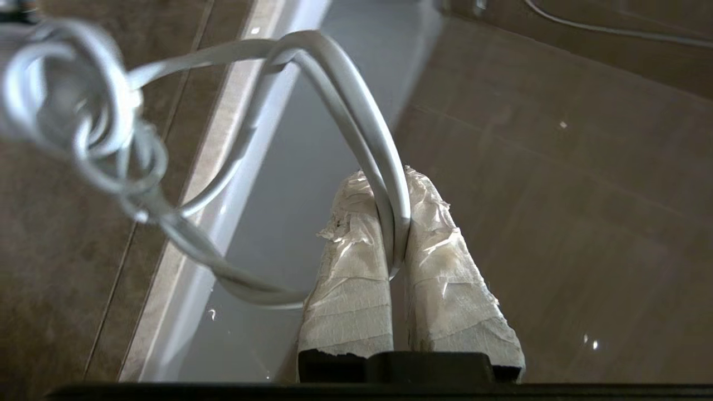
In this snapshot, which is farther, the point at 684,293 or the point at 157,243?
the point at 684,293

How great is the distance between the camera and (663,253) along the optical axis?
1040 millimetres

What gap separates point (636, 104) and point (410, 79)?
2.236 ft

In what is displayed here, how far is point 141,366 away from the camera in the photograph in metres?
0.537

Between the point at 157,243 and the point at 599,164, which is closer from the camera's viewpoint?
the point at 157,243

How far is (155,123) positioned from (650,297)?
52.94 inches

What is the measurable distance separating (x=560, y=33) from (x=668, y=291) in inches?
32.09

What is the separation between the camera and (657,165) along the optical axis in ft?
3.398

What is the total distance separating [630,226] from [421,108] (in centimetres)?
73.6

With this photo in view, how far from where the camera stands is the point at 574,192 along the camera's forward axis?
1.103 meters

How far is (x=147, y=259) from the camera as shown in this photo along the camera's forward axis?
19.68 inches

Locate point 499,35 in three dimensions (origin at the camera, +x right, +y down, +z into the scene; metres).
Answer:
(0.456, -0.533, 1.140)

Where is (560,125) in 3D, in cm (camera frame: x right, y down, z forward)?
(63.2, -23.6, 110.6)

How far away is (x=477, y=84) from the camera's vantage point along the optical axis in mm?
1170

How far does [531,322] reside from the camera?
1.157m

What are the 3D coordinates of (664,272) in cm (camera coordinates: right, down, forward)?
(90.8, 21.1, 104.2)

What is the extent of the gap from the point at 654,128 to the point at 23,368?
156.4 cm

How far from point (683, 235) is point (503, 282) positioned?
0.520m

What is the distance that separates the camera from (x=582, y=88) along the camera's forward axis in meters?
1.083

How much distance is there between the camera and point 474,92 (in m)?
1.175

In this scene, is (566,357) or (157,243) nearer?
(157,243)
